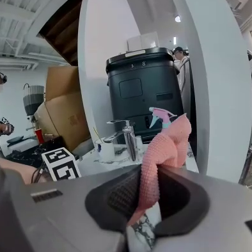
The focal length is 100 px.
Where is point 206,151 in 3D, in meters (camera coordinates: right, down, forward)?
(0.353, 0.128, 0.336)

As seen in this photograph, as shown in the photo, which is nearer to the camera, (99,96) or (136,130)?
(136,130)

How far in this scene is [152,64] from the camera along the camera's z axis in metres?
0.546

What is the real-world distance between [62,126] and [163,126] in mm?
810

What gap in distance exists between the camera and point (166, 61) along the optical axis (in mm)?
528

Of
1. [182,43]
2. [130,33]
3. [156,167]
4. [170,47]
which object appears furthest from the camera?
[170,47]

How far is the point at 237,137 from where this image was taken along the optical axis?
0.759ft

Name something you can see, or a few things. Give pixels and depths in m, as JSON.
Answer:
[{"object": "cloth", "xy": [163, 148], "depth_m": 0.096}]

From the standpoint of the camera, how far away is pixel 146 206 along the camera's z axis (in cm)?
9.4

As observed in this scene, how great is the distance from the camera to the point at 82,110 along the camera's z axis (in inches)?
36.96

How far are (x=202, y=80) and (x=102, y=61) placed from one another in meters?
0.949

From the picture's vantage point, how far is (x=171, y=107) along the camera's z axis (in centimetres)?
58.8

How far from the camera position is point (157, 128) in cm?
64.0

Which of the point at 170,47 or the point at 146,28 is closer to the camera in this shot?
the point at 146,28

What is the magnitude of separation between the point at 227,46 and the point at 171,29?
4738 mm

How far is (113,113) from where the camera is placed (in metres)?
0.773

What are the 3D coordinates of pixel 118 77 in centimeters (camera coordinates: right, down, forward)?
(-6.7, -34.0, 63.8)

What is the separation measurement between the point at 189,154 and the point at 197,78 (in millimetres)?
357
